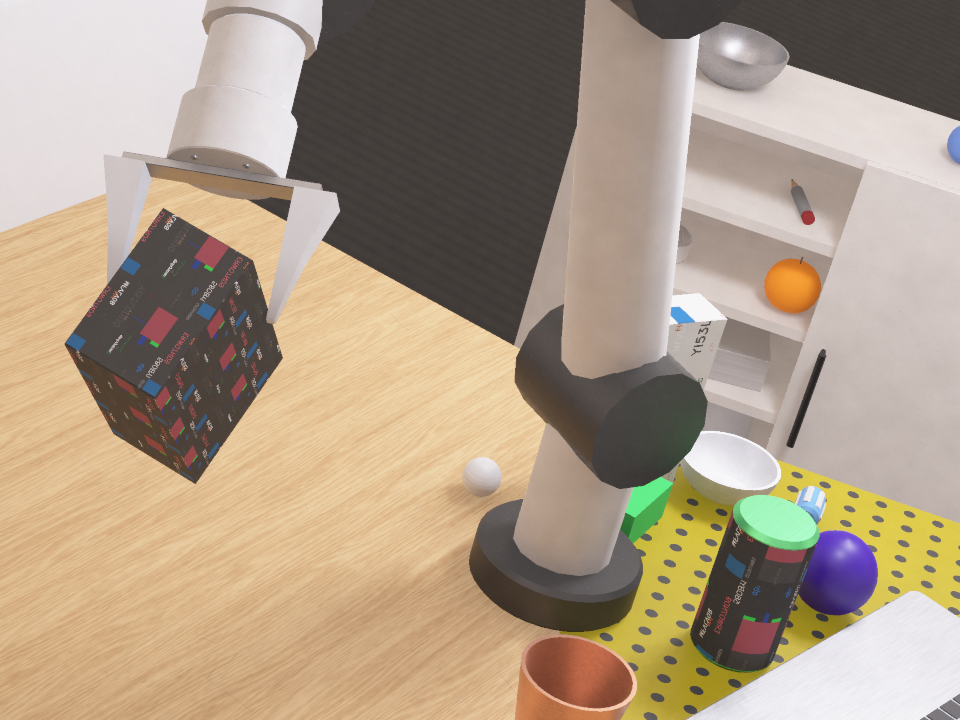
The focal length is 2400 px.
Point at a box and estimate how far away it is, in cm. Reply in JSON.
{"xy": [177, 345], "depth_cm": 140.6}
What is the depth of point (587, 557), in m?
1.783
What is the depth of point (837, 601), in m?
1.855
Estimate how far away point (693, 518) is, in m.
1.966
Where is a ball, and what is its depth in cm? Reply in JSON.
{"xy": [839, 574], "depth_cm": 184.9}
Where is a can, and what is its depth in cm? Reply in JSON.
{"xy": [754, 583], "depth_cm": 175.0}
